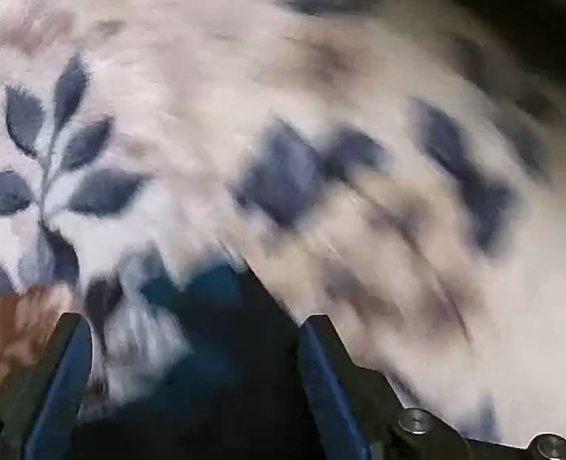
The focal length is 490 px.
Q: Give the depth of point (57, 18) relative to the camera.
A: 13.2 centimetres
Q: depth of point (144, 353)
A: 14.4 centimetres
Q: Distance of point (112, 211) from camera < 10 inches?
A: yes
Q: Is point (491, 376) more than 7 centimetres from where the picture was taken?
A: yes
